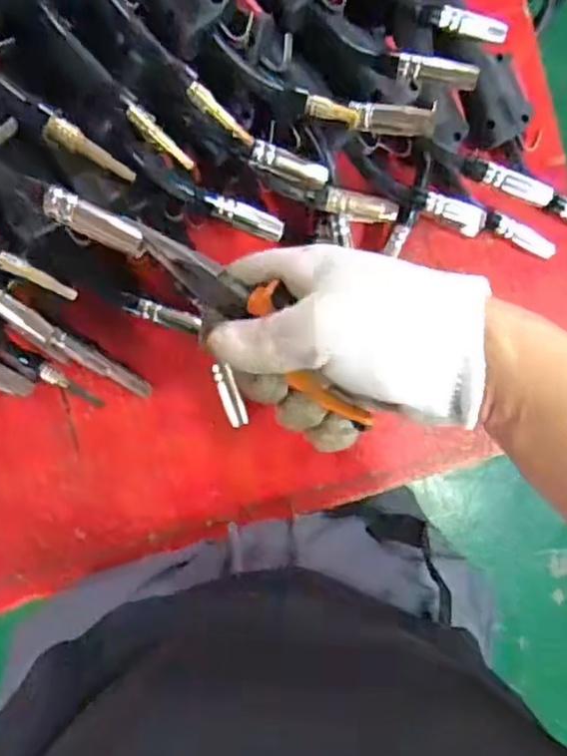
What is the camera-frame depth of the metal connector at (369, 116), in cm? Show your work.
Edge pixels: (304, 109), (435, 125)
Actual size across the view ≈ 8.1 cm
Size in pixels = √((435 - 304)² + (125 - 109)²) = 132 px
Focal length ≈ 690 px
Depth = focal length × actual size / size in pixels = 690 × 8.1 / 132 = 42.3 cm
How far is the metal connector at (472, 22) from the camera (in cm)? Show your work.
Edge pixels: (438, 15), (507, 34)
Actual size across the view ≈ 5.3 cm
Size in pixels = √((507 - 438)² + (34 - 15)²) = 72 px
Depth = focal length × actual size / size in pixels = 690 × 5.3 / 72 = 50.8 cm
